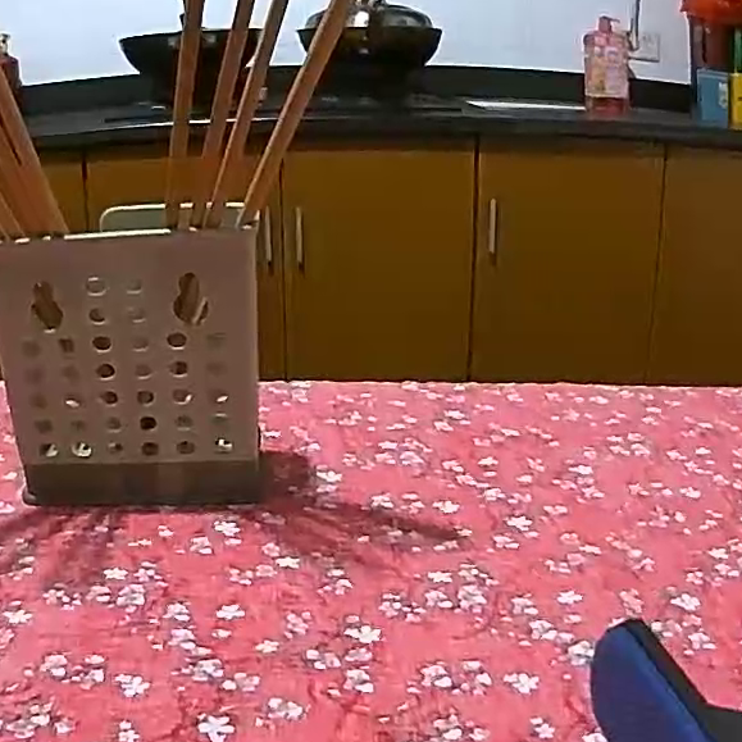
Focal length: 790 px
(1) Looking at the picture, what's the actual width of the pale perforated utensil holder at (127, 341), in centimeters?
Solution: approximately 12.8 cm
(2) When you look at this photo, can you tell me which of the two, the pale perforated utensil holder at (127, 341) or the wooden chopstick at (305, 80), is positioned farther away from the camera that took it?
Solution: the pale perforated utensil holder
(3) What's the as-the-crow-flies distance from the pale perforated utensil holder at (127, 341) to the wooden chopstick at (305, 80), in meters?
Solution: approximately 0.148 m
